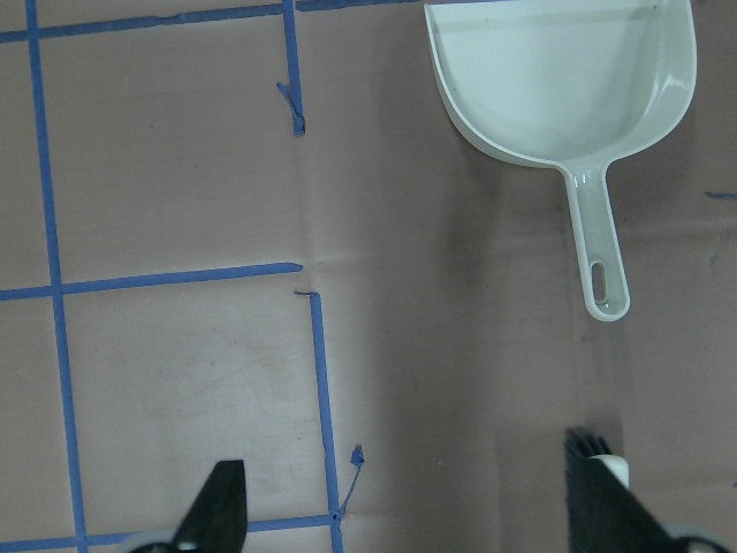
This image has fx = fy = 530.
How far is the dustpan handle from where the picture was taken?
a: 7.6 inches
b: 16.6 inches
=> b: 16.6 inches
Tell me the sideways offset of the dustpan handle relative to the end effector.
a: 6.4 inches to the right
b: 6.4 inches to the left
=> a: 6.4 inches to the right
